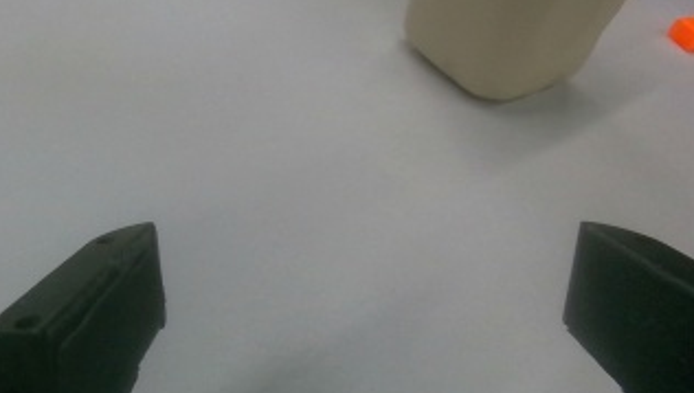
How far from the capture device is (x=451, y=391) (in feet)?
0.462

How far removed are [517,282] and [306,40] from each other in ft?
0.548

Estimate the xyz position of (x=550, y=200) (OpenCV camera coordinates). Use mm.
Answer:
(85, 2, 205)

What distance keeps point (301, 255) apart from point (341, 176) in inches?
1.71

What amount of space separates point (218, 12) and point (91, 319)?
0.781 ft

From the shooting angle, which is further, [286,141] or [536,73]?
[536,73]

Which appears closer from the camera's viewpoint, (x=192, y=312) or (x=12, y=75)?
(x=192, y=312)

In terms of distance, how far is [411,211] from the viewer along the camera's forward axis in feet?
0.616

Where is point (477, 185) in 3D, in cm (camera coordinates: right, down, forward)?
(5.5, -0.4, 20.5)

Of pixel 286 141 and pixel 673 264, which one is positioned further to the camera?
pixel 286 141

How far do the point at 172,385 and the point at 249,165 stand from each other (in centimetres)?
9.0

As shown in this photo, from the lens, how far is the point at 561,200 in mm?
206

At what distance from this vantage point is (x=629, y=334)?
7.9 cm

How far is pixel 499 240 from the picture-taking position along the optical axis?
185mm

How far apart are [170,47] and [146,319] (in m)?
0.190

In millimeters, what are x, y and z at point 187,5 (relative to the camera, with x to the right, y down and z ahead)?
(-90, -108, 266)

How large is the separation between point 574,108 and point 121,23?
0.241 metres

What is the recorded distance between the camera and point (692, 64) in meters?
0.315

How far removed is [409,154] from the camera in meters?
0.211

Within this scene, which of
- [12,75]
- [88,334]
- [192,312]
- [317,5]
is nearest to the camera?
[88,334]

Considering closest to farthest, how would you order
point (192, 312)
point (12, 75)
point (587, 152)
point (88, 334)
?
point (88, 334), point (192, 312), point (12, 75), point (587, 152)

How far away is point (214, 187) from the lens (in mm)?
178

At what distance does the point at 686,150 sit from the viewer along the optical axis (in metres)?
0.249
